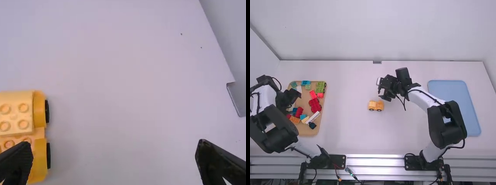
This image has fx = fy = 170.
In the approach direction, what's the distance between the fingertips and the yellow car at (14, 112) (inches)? 2.7
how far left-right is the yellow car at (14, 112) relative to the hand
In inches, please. left 3.8
